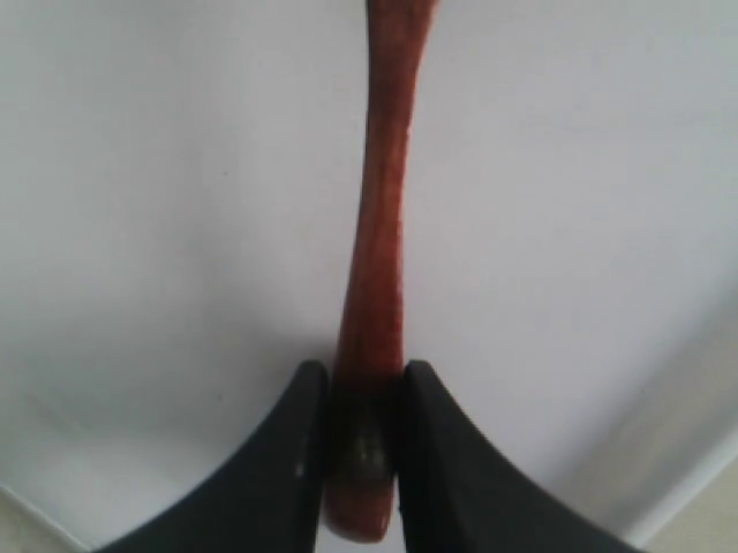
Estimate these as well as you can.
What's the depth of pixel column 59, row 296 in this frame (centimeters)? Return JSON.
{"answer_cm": 12.1}
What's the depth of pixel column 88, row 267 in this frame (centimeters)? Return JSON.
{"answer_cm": 12.1}
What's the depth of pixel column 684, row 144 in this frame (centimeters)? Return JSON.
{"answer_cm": 12.2}
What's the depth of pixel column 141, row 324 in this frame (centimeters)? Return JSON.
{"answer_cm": 12.3}
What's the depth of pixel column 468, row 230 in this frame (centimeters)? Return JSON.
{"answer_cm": 12.3}
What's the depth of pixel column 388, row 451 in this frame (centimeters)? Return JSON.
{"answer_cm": 10.4}
